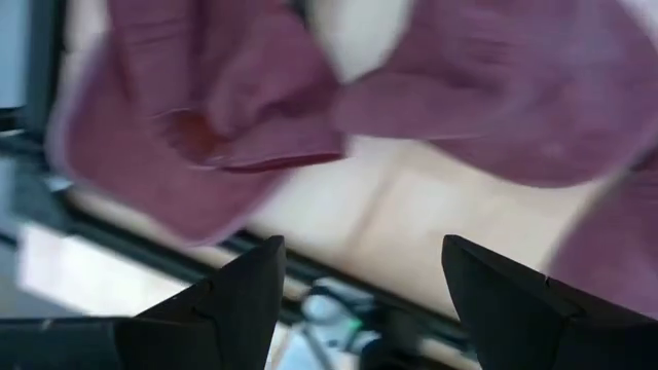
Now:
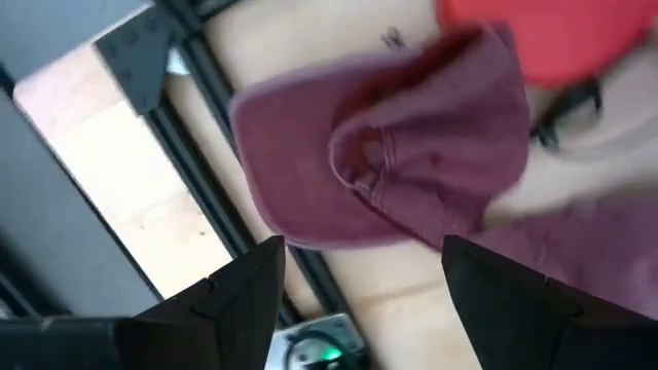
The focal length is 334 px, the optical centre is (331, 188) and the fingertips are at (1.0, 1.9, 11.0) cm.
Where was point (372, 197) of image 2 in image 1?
[232, 161]
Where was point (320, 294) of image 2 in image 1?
[294, 275]
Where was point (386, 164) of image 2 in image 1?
[220, 127]
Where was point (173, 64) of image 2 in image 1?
[53, 186]
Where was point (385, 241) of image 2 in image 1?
[269, 186]
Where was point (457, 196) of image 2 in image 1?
[296, 99]
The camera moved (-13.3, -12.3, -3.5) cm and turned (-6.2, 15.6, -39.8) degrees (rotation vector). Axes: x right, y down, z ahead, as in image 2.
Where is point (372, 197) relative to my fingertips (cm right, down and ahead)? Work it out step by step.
Match in image 1: (232, 161)
Lens distortion: small
Corrected for the turn = (232, 161) rotated by (6.2, -15.6, 39.8) degrees = (187, 23)
Shift in x = 187 - 372 = -185 px
Pixels from centre = 187 - 331 = -144 px
Depth = (focal length * move right - pixels from centre * move ahead) / shift = (334 * (-13.3) - (-144) * (-3.5)) / (-185) = (-4442.2 - 504) / (-185) = -4946.2 / (-185) = 26.7 cm
Right of the camera = (x - centre x) * depth / focal length = (372 - 331) * 26.7 / 334 = 3.3 cm
Down from the camera = (y - centre y) * depth / focal length = (197 - 188) * 26.7 / 334 = 0.7 cm
Offset = (right, down, depth) - fingertips = (3.3, 0.7, 26.7) - (1.0, 1.9, 11.0) = (2.3, -1.2, 15.7) cm
If I closed now, would that point be between the fingertips? no
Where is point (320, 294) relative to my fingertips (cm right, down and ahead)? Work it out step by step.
Match in image 1: (294, 275)
Lens distortion: small
Corrected for the turn = (294, 275) rotated by (6.2, -15.6, 39.8) degrees = (166, 167)
Shift in x = 166 - 320 = -154 px
Pixels from centre = 166 - 331 = -165 px
Depth = (focal length * move right - pixels from centre * move ahead) / shift = (334 * (-13.3) - (-165) * (-3.5)) / (-154) = (-4442.2 - 577.5) / (-154) = -5019.7 / (-154) = 32.6 cm
Right of the camera = (x - centre x) * depth / focal length = (320 - 331) * 32.6 / 334 = -1.1 cm
Down from the camera = (y - centre y) * depth / focal length = (294 - 188) * 32.6 / 334 = 10.3 cm
Offset = (right, down, depth) - fingertips = (-1.1, 10.3, 32.6) - (1.0, 1.9, 11.0) = (-2.1, 8.4, 21.6) cm
If I closed now, would that point be between the fingertips? no
